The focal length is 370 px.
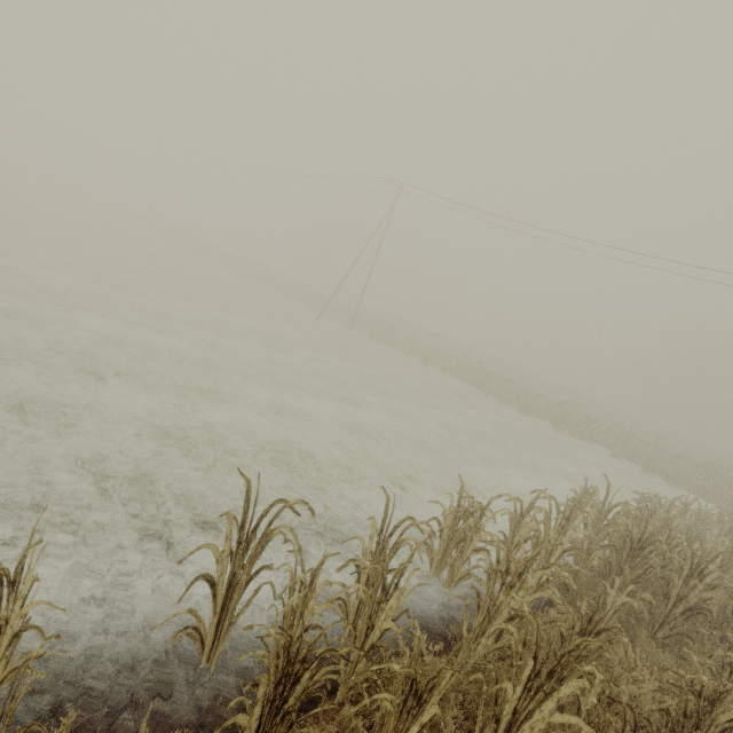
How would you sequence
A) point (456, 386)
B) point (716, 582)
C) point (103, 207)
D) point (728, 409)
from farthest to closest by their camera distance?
point (103, 207) > point (728, 409) > point (456, 386) > point (716, 582)

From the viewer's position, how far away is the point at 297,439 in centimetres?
941

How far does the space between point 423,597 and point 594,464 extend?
63.5 ft

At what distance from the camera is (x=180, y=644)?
11.9 ft

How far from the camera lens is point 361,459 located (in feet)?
32.0

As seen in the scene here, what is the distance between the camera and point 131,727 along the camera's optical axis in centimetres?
288

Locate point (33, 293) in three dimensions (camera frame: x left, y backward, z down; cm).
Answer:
(1081, -1191, -236)

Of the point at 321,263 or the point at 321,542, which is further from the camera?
the point at 321,263

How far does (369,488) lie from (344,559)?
2.72 metres

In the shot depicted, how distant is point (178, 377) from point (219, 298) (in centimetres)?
1652

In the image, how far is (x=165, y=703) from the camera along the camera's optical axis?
10.2ft

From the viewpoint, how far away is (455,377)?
2836cm

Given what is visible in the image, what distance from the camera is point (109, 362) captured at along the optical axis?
30.7 ft

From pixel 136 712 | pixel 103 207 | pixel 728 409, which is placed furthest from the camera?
pixel 103 207

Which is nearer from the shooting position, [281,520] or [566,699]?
[566,699]

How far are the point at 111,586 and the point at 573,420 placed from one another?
2483 centimetres

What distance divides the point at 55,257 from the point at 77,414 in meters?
16.8

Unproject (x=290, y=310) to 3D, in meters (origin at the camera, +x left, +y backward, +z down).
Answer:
(6.70, -32.25, -4.89)

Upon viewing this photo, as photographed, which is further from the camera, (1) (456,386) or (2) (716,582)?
(1) (456,386)

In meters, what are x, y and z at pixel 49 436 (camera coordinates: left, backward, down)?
(5.15, -5.96, 1.14)

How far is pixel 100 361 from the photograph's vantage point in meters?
9.23
